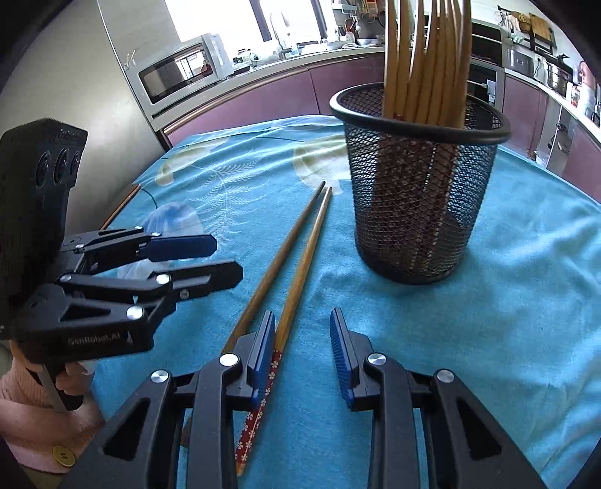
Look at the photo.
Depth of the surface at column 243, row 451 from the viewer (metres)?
0.085 metres.
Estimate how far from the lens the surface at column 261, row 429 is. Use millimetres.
97 millimetres.
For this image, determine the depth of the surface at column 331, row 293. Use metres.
0.139 metres.
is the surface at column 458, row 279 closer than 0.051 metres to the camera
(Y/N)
N.
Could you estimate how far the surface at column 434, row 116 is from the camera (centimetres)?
9.2 centimetres.
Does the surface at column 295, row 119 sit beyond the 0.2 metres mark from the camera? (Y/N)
Y.
